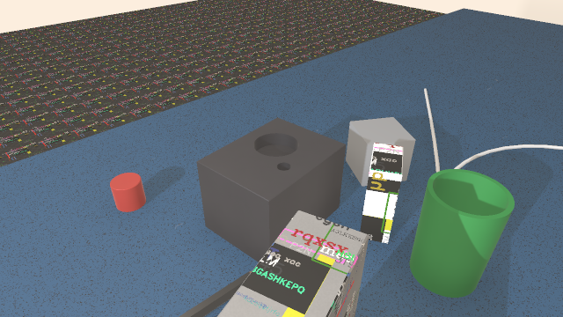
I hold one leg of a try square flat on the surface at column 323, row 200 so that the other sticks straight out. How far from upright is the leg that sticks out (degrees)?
90
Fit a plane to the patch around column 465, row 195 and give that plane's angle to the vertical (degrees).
1
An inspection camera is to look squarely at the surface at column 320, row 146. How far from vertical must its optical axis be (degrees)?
0
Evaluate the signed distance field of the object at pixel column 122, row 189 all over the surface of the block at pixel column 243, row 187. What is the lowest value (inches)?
2.8
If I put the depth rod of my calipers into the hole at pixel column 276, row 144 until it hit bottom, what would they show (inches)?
0.5
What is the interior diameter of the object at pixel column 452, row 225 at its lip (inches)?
2.0
